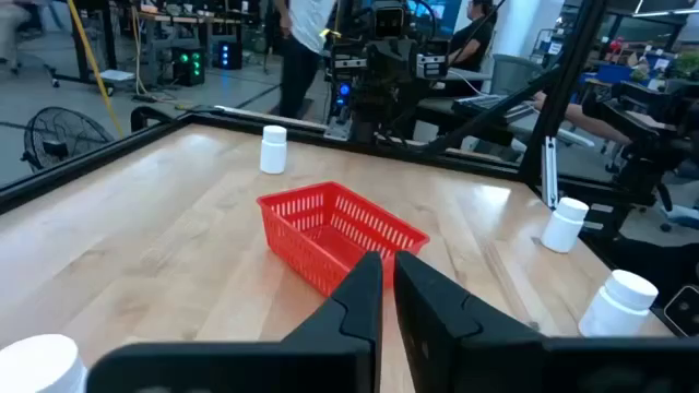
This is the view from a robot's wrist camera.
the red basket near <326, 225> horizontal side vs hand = left
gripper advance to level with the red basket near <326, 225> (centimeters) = 31.3
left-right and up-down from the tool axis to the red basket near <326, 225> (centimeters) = 4.5 to the left, 12.6 down
